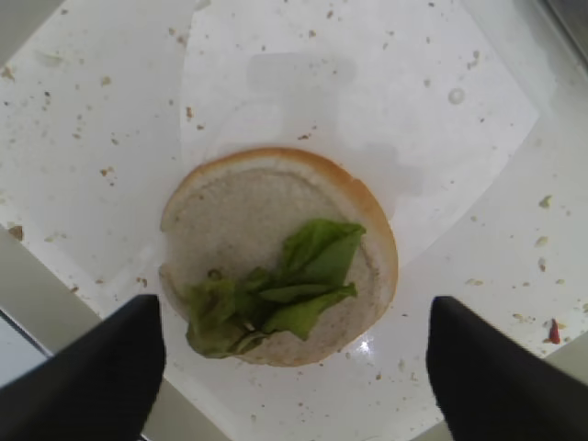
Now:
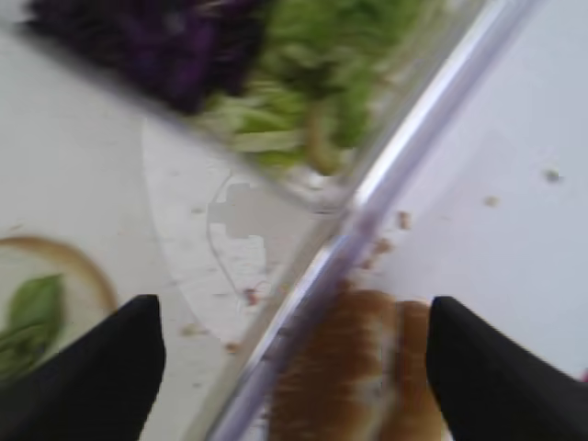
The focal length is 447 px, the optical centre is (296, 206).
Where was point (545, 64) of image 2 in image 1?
out of view
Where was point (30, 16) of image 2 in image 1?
out of view
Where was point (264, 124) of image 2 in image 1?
out of view
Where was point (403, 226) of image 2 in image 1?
out of view
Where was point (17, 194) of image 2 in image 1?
[332, 94]
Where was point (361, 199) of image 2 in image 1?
out of view
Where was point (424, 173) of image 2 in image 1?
out of view
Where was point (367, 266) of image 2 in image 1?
out of view
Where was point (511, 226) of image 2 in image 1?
out of view
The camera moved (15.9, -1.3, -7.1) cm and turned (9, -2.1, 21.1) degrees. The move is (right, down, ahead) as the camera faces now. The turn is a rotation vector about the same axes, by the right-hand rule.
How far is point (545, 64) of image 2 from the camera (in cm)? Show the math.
In image 1: out of view, so can't triangulate
Depth ≈ 24.2 cm
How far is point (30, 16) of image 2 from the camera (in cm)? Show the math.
In image 1: out of view, so can't triangulate
Depth ≈ 22.7 cm
